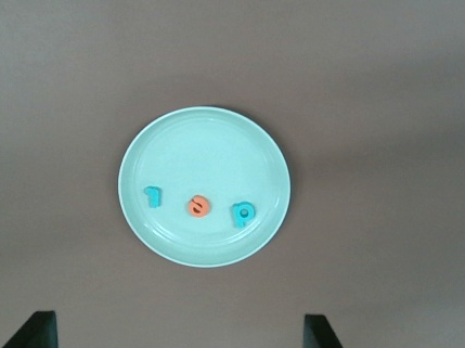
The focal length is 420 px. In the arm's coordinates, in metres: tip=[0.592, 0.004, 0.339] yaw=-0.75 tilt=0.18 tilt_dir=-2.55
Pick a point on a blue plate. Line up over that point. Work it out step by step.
Blue plate: pixel (198, 153)
Going straight down, the gripper lands at: (211, 137)
Gap right in the picture ≈ -0.016 m
Gap up in the picture ≈ -0.019 m
Picture right, in the arm's axes = (cos(yaw), sin(yaw)) = (cos(-0.75), sin(-0.75)) = (0.732, -0.682)
Picture up, in the arm's axes = (-sin(yaw), cos(yaw)) = (0.682, 0.732)
Move = gap right · picture right + gap up · picture up = -0.016 · (0.732, -0.682) + (-0.019) · (0.682, 0.732) = (-0.025, -0.003) m
Target = tip + move = (0.592, 0.004) + (-0.025, -0.003) = (0.567, 0.001) m
Distance to move = √((-0.025)² + (-0.003)²) = 0.025 m
Lined up already (within 0.02 m)? 0.025 ≥ 0.02, so no
